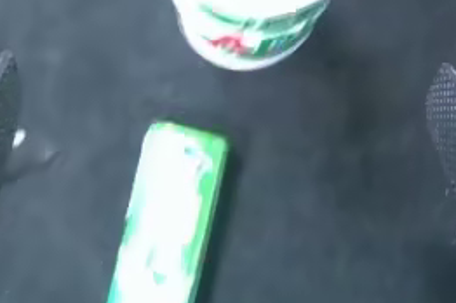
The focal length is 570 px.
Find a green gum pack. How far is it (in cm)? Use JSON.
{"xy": [164, 242], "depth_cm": 20.4}
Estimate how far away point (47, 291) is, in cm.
22.6
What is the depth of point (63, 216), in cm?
22.7
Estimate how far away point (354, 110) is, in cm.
21.7
